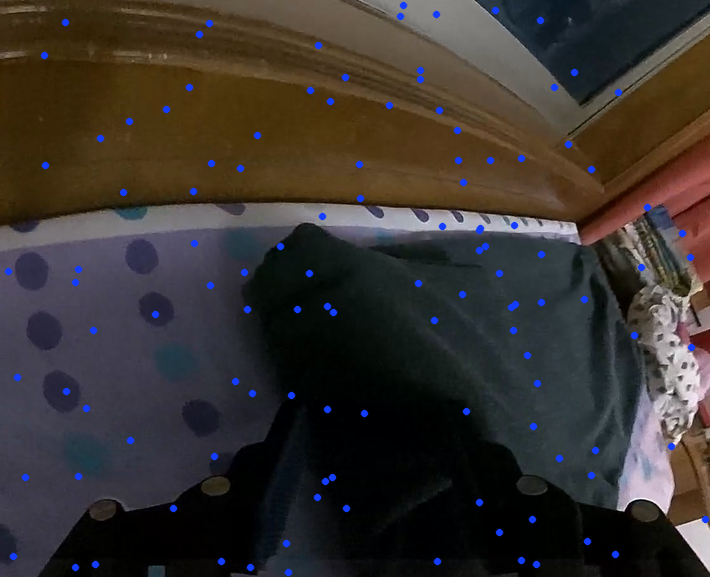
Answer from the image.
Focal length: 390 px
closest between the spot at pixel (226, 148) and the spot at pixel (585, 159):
spot at pixel (226, 148)
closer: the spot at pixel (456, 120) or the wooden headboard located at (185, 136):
wooden headboard located at (185, 136)
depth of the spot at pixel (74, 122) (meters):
0.093
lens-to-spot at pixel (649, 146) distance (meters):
0.403
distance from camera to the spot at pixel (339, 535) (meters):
0.125
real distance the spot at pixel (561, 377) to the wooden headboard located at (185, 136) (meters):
0.269
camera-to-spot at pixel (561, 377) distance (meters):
0.247
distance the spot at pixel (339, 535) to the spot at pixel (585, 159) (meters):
0.531
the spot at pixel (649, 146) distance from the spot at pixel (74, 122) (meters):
0.603
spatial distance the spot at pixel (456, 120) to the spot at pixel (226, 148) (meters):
0.122
